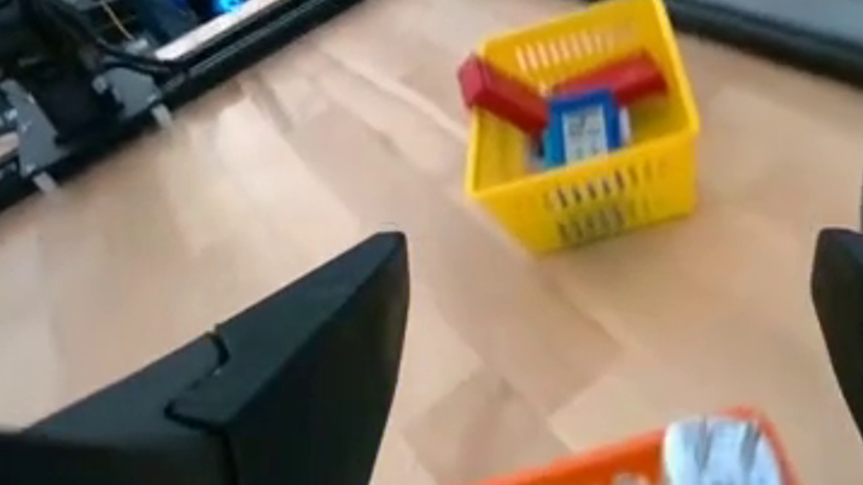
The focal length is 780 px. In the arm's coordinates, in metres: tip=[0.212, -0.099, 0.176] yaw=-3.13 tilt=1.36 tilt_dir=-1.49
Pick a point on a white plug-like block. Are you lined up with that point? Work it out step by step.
White plug-like block: at (724, 474)
Where the gripper would land if lowered straight down: below the picture
Error right in the picture ≈ -0.002 m
Error up in the picture ≈ 0.043 m
Picture right, in the arm's axes = (cos(yaw), sin(yaw)) = (cos(-3.13), sin(-3.13)) = (-1.000, -0.012)
Picture up, in the arm's axes = (-sin(yaw), cos(yaw)) = (0.012, -1.000)
Move = error right * picture right + error up * picture up = -0.002 * (-1.000, -0.012) + 0.043 * (0.012, -1.000) = (0.003, -0.043) m
New position = tip + move = (0.212, -0.099) + (0.003, -0.043) = (0.215, -0.142) m
Length of the move = sqrt(0.003^2 + (-0.043)^2) = 0.043 m
Lined up (within 0.02 m)? 0.043 >= 0.02, so no
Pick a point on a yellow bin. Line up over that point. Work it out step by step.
Yellow bin: at (567, 206)
Where the gripper would land if lowered straight down: below the picture
Error right in the picture ≈ -0.052 m
Error up in the picture ≈ 0.212 m
Picture right, in the arm's axes = (cos(yaw), sin(yaw)) = (cos(-3.13), sin(-3.13)) = (-1.000, -0.012)
Picture up, in the arm's axes = (-sin(yaw), cos(yaw)) = (0.012, -1.000)
Move = error right * picture right + error up * picture up = -0.052 * (-1.000, -0.012) + 0.212 * (0.012, -1.000) = (0.055, -0.211) m
New position = tip + move = (0.212, -0.099) + (0.055, -0.211) = (0.267, -0.310) m
Length of the move = sqrt(0.055^2 + (-0.211)^2) = 0.218 m
Lined up already (within 0.02 m)? 0.218 >= 0.02, so no
